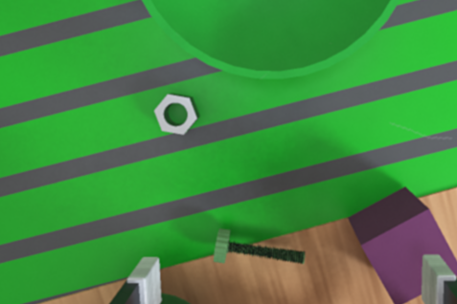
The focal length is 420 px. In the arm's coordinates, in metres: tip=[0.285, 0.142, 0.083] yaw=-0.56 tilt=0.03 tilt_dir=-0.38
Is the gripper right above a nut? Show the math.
Nut: at (165, 117)
Spot straight below the gripper: (286, 227)
Gap right in the image ~ -0.051 m
Gap up in the image ~ 0.054 m
Image right, in the arm's axes = (cos(yaw), sin(yaw)) = (cos(-0.56), sin(-0.56)) = (0.847, -0.531)
Image up, in the arm's axes = (-sin(yaw), cos(yaw)) = (0.531, 0.847)
Move = gap right * image right + gap up * image up = -0.051 * (0.847, -0.531) + 0.054 * (0.531, 0.847) = (-0.015, 0.073) m
Target = tip + move = (0.285, 0.142) + (-0.015, 0.073) = (0.270, 0.215) m
Distance to move = sqrt((-0.015)**2 + 0.073**2) = 0.075 m
Lined up (within 0.02 m)? 0.075 >= 0.02, so no
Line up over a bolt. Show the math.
Bolt: at (253, 249)
Spot straight below the gripper: (286, 227)
Gap right in the image ~ -0.015 m
Gap up in the image ~ -0.006 m
Image right, in the arm's axes = (cos(yaw), sin(yaw)) = (cos(-0.56), sin(-0.56)) = (0.847, -0.531)
Image up, in the arm's axes = (-sin(yaw), cos(yaw)) = (0.531, 0.847)
Move = gap right * image right + gap up * image up = -0.015 * (0.847, -0.531) + (-0.006) * (0.531, 0.847) = (-0.016, 0.003) m
Target = tip + move = (0.285, 0.142) + (-0.016, 0.003) = (0.269, 0.145) m
Distance to move = sqrt((-0.016)**2 + 0.003**2) = 0.016 m
Lined up before the move (within 0.02 m)? 0.016 < 0.02, so yes
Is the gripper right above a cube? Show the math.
Cube: at (400, 242)
Spot straight below the gripper: (286, 227)
Gap right in the image ~ 0.044 m
Gap up in the image ~ 0.005 m (measured in the arm's xy plane; from this camera angle, the point appears below the landing spot)
Image right, in the arm's axes = (cos(yaw), sin(yaw)) = (cos(-0.56), sin(-0.56)) = (0.847, -0.531)
Image up, in the arm's axes = (-sin(yaw), cos(yaw)) = (0.531, 0.847)
Move = gap right * image right + gap up * image up = 0.044 * (0.847, -0.531) + 0.005 * (0.531, 0.847) = (0.040, -0.019) m
Target = tip + move = (0.285, 0.142) + (0.040, -0.019) = (0.325, 0.123) m
Distance to move = sqrt(0.040**2 + (-0.019)**2) = 0.044 m
Lined up (within 0.02 m)? 0.044 >= 0.02, so no
